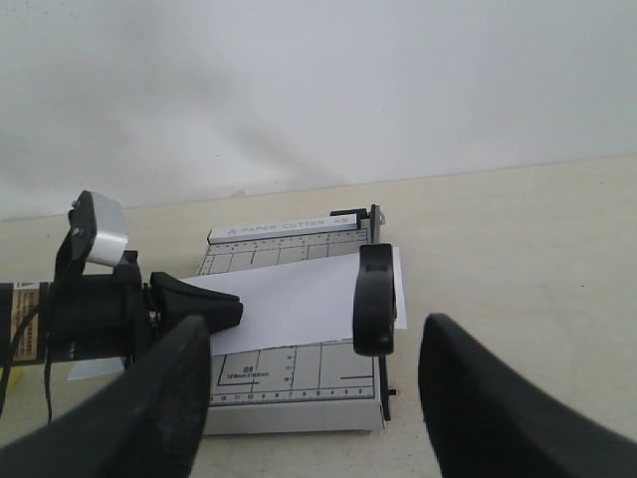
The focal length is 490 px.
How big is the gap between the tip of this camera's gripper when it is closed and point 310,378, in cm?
25.8

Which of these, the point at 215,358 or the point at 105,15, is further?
the point at 105,15

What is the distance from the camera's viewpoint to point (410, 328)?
435mm

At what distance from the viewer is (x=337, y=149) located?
2.077 ft

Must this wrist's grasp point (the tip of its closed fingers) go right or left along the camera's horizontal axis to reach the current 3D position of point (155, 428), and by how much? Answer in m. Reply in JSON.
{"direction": "left", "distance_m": 0.027}

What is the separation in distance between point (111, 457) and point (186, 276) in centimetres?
50.3

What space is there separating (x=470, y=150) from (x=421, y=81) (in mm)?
113

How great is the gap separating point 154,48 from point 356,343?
49.1 cm

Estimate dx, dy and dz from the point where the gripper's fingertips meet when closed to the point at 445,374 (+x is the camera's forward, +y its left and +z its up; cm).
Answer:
(-1.9, -2.7, 0.0)

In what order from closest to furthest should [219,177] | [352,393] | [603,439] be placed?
1. [603,439]
2. [352,393]
3. [219,177]

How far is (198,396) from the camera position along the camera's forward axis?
0.108 m

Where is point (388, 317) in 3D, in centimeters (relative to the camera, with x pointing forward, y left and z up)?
(21.3, -3.1, -4.3)

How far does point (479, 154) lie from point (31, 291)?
1.663 ft

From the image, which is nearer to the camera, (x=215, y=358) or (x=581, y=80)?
(x=215, y=358)

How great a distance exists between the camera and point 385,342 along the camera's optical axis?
0.204m

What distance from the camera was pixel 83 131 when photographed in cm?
65.1

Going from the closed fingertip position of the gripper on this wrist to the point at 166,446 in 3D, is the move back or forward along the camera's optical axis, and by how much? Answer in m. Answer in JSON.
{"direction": "back", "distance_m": 0.031}

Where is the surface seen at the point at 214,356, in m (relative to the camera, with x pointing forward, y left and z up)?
(0.398, 0.083, -0.112)

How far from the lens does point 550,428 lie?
0.072m

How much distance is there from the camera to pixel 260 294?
0.451 metres

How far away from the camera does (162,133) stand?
642 mm

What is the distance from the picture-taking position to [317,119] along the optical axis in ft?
2.004

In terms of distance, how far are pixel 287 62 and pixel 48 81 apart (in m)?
0.301

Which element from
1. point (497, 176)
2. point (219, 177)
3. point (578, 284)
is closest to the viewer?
point (578, 284)

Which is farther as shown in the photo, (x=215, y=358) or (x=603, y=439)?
(x=215, y=358)

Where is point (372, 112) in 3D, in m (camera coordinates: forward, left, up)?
(0.598, -0.068, 0.128)

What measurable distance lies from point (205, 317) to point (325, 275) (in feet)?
0.398
